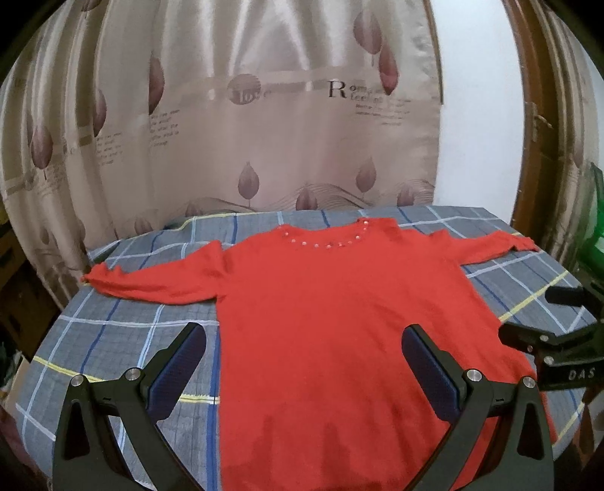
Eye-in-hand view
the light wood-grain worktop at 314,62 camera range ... no light wood-grain worktop visible
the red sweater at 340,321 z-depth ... 26.4 cm
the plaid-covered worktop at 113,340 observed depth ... 22.6 cm
